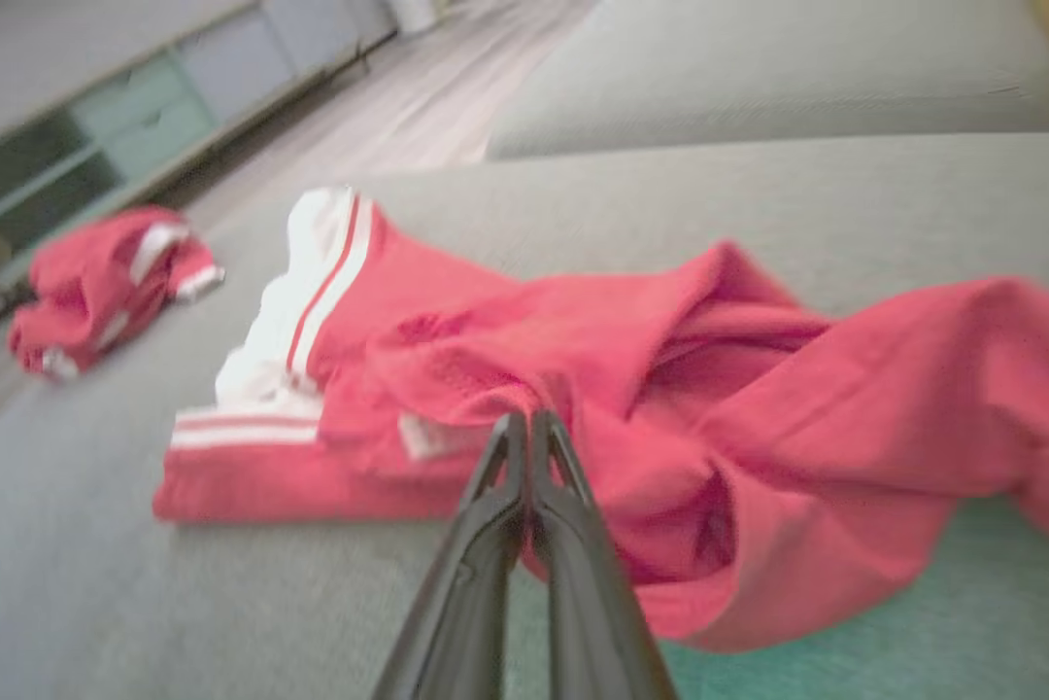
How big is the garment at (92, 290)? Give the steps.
Physical size ≈ 16.1 cm
Edge pixels: (9, 345), (188, 228)
Size in pixels = sqrt((188 - 9)^2 + (345 - 228)^2) = 214 px
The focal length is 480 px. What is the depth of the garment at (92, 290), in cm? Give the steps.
Depth = focal length * physical size / size in pixels = 480 * 16.1 / 214 = 36.1 cm
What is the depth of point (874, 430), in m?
0.12
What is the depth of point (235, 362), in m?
0.25
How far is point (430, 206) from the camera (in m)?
0.37
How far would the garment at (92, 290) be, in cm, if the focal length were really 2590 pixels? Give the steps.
Depth = focal length * physical size / size in pixels = 2590 * 16.1 / 214 = 194.9 cm
